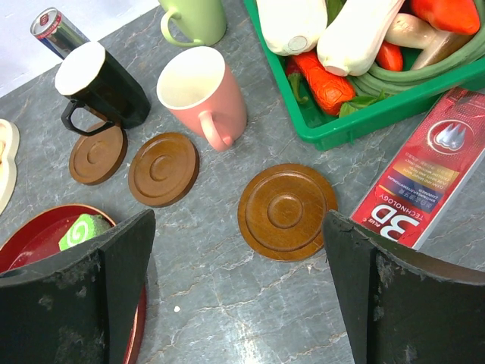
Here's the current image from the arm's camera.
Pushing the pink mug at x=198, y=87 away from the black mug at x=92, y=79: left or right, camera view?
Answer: right
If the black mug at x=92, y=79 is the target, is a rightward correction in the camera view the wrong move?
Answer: yes
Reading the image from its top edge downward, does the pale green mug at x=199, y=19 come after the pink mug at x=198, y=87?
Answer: no
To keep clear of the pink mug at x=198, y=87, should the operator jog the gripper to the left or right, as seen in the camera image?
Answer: right
